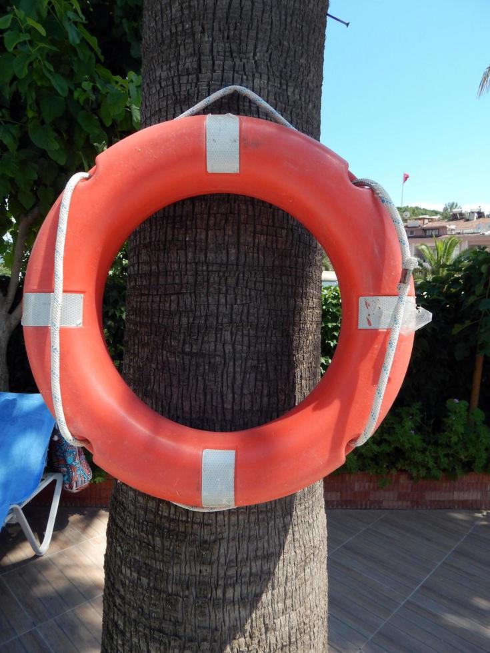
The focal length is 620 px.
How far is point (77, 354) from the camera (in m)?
1.165
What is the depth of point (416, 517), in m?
2.716
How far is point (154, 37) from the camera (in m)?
1.256
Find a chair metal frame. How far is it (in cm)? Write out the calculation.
Location: (53, 510)
Endpoints: (29, 542), (52, 472)
Size in pixels = √((52 - 29)² + (542 - 472)²) = 74 px
Physical size ≈ 27.5 cm
Distance from the camera = focal length × physical size / size in pixels = 620 × 27.5 / 74 = 230.4 cm
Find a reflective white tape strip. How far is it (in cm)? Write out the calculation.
Location: (386, 314)
Endpoints: (359, 310), (431, 317)
Size in pixels = √((431 - 359)² + (317 - 310)²) = 72 px
Physical size ≈ 13.9 cm
Distance from the camera = focal length × physical size / size in pixels = 620 × 13.9 / 72 = 119.7 cm
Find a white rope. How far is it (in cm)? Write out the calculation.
Location: (59, 306)
Endpoints: (63, 436), (77, 172)
Size in pixels = √((77 - 63)² + (436 - 172)²) = 264 px
Physical size ≈ 48.4 cm
Distance from the camera = focal length × physical size / size in pixels = 620 × 48.4 / 264 = 113.7 cm
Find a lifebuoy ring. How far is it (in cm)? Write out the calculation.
Location: (89, 264)
Endpoints: (201, 504), (228, 115)
Size in pixels = √((228 - 201)² + (504 - 115)²) = 390 px
Physical size ≈ 73.3 cm
Distance from the camera = focal length × physical size / size in pixels = 620 × 73.3 / 390 = 116.5 cm
